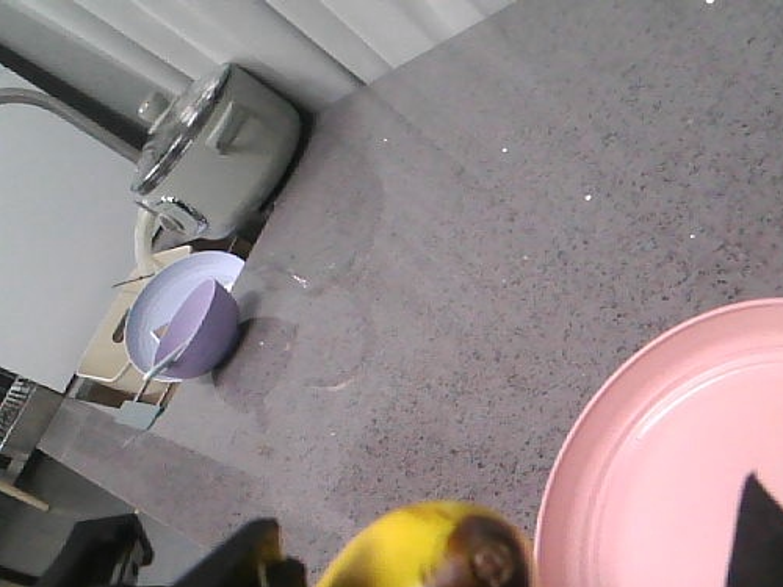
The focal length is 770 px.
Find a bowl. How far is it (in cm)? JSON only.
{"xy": [157, 306], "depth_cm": 130.3}
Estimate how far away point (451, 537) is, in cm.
11.6
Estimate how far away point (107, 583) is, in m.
0.249
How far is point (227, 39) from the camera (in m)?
1.112
